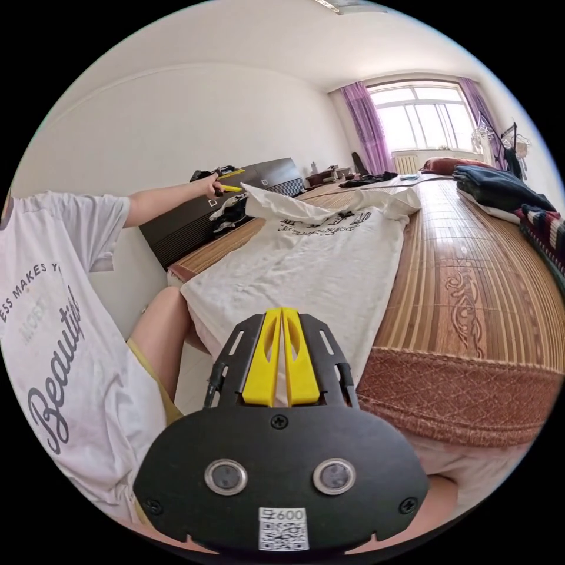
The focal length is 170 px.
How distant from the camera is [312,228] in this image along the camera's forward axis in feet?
1.793

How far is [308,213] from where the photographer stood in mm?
560

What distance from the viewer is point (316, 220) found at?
0.539 metres
